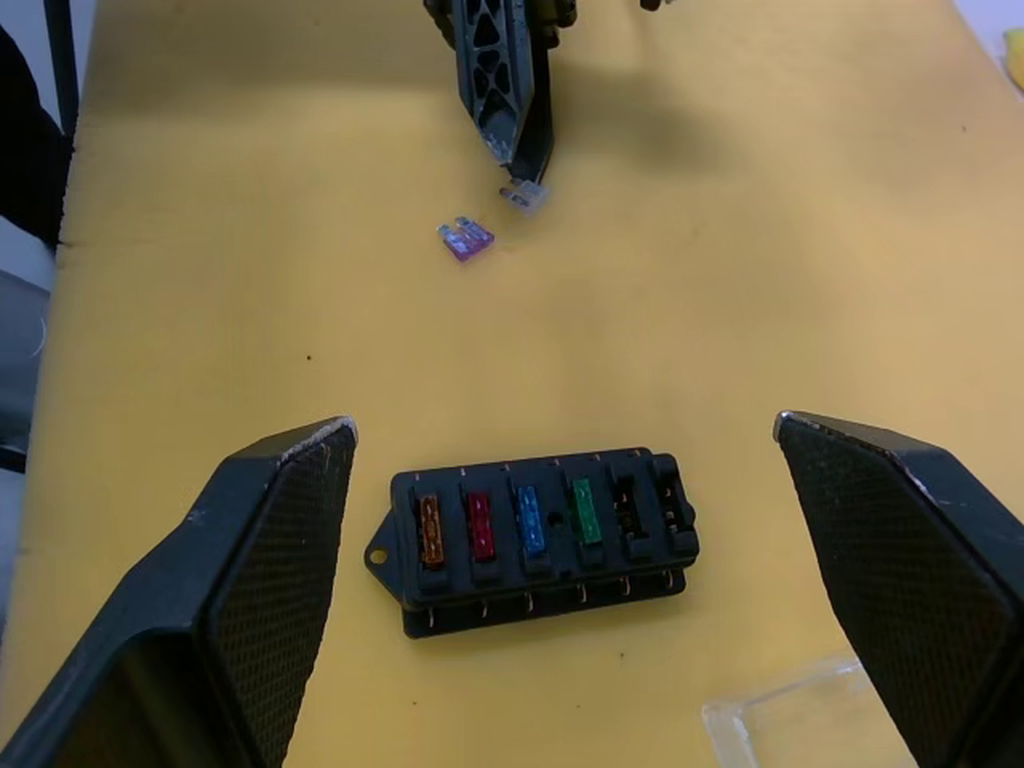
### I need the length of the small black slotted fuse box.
Around 10.1 centimeters long.

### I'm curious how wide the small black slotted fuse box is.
Looks like 4.6 centimeters.

